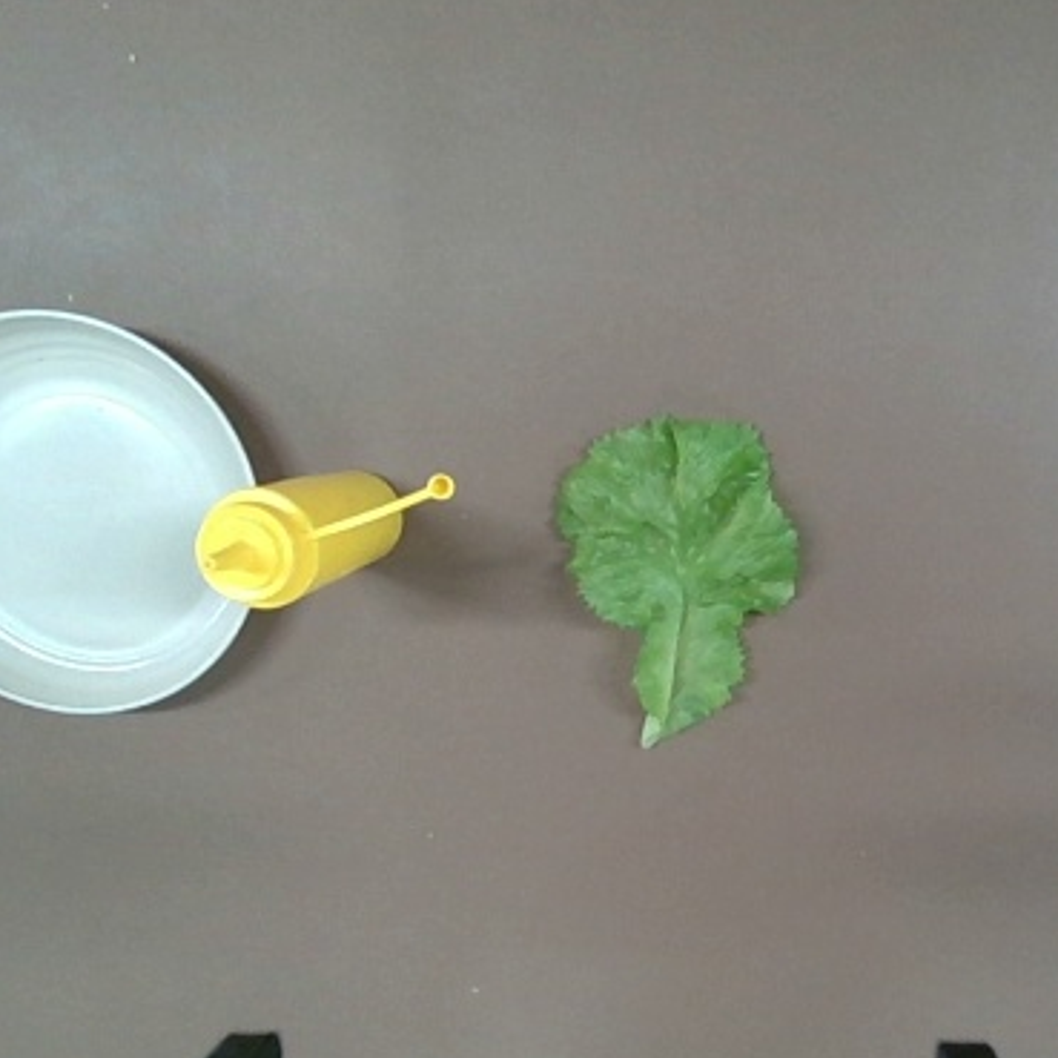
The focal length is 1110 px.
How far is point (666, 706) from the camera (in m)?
0.576
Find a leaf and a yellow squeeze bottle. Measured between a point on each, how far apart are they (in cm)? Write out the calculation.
Leaf: pixel (680, 537), depth ≈ 55.6 cm
Yellow squeeze bottle: pixel (273, 543), depth ≈ 41.9 cm
Difference in the image plane ≈ 15.4 cm
Depth difference = 55.6 - 41.9 = 13.7 cm
Distance = √(difference in the image plane² + depth difference²) = √(15.4² + 13.7²) = 20.6 cm
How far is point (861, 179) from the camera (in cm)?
53.2
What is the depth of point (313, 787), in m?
0.603
